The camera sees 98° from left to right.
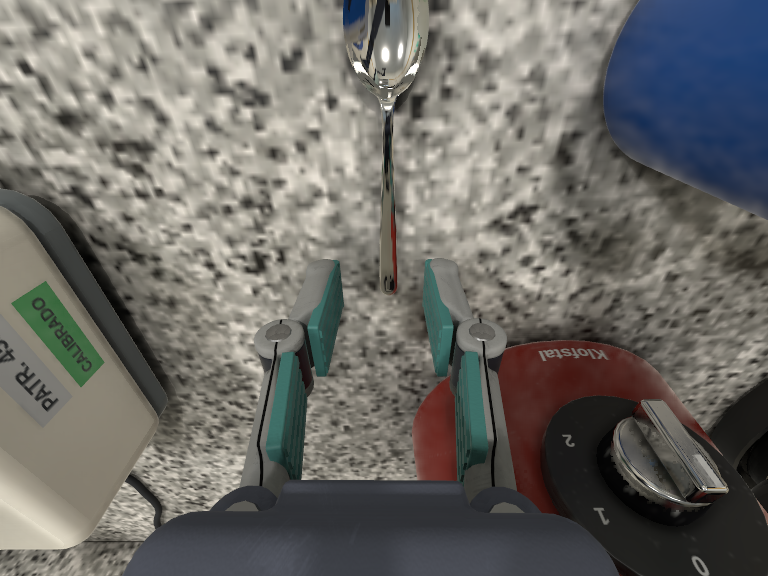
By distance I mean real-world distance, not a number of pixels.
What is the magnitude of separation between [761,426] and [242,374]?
342 millimetres

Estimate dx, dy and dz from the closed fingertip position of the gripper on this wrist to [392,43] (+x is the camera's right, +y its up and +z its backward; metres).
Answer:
(0.004, 0.093, 0.017)

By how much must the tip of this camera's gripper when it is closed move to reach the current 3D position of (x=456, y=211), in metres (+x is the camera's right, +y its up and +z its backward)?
(0.035, 0.042, -0.021)

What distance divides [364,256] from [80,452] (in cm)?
16.4

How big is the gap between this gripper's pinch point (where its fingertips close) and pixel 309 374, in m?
0.042

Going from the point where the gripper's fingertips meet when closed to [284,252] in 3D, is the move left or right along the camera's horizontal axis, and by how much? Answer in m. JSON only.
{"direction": "left", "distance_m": 0.050}

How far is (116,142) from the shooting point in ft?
0.463

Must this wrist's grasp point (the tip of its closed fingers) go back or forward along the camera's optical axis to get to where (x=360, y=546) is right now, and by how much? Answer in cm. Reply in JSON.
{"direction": "back", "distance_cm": 9.0}

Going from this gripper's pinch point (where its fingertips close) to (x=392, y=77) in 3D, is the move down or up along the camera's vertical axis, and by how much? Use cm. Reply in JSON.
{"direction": "up", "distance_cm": 8.3}

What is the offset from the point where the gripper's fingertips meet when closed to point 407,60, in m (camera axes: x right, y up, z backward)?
(0.009, 0.088, 0.017)

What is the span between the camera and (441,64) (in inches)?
4.91

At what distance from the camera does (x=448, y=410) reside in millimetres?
189

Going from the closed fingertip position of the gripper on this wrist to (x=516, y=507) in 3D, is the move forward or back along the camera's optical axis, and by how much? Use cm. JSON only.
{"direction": "back", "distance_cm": 7.6}

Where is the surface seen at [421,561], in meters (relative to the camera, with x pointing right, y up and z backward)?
(0.005, -0.037, -0.045)

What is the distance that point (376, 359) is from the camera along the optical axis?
0.213 m

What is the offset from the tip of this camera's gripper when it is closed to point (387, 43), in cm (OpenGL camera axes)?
(0.2, 9.3, 1.7)

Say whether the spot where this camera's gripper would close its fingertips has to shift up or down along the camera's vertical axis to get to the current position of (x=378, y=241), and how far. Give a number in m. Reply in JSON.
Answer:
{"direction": "up", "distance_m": 0.029}

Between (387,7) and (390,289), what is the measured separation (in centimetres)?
11.7

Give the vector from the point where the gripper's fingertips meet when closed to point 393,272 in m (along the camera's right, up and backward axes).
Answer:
(0.006, 0.014, -0.037)

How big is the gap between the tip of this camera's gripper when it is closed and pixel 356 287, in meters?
0.048
